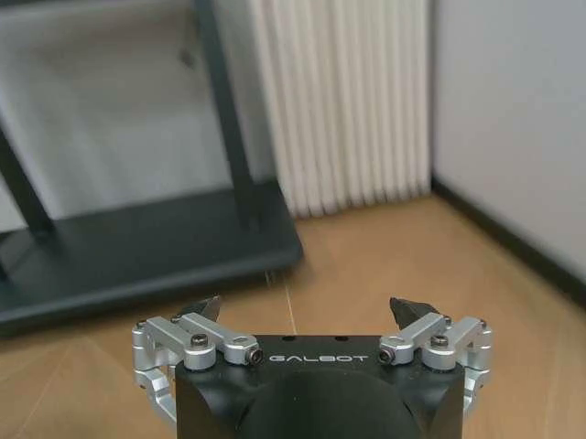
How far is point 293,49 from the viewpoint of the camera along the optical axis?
75.1 centimetres

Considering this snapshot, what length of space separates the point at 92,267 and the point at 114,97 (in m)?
0.450

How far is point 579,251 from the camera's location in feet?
1.730

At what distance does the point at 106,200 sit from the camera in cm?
99.5

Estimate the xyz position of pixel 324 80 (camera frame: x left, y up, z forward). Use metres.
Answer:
(-0.081, 0.312, 0.793)

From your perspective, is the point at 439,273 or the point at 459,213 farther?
the point at 459,213

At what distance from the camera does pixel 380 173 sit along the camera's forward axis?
901 millimetres

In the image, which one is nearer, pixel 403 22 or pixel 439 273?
pixel 439 273

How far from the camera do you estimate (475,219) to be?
0.748 meters

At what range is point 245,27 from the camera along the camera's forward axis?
79.5cm

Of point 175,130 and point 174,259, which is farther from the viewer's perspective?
point 175,130

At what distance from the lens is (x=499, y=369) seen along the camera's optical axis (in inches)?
17.80

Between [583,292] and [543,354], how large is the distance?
0.137m

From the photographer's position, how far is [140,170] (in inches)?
38.37

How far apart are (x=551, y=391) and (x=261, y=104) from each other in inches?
30.44

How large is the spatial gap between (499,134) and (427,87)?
9.76 inches

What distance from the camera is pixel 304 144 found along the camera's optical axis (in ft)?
2.759

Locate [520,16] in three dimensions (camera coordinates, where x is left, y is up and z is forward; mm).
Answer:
(-346, 306, 530)

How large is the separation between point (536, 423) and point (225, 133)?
0.618m

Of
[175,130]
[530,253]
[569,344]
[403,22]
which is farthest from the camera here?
[175,130]

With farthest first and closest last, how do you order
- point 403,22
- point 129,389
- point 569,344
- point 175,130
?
point 175,130, point 403,22, point 129,389, point 569,344

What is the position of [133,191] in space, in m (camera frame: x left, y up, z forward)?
(0.432, 0.083, 0.997)

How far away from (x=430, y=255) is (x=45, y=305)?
2.262 ft
